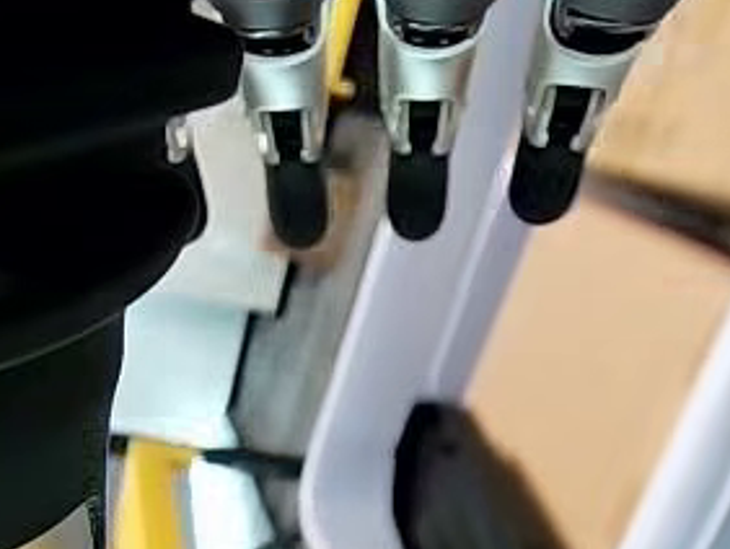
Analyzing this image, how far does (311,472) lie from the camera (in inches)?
23.88

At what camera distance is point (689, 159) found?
0.382m

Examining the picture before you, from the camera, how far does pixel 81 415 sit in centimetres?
6.8

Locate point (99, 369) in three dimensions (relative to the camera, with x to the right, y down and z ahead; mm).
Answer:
(-22, 8, 68)

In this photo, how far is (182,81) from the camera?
0.201 feet

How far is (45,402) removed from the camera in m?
0.065

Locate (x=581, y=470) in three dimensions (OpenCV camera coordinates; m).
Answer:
(0.112, 0.102, 0.414)

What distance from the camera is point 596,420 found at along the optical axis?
0.415 meters

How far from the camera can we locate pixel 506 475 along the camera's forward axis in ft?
1.543

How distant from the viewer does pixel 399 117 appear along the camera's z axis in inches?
6.66

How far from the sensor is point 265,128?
0.547ft

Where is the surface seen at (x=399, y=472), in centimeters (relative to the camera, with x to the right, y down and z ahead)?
(2.6, 14.6, 58.7)
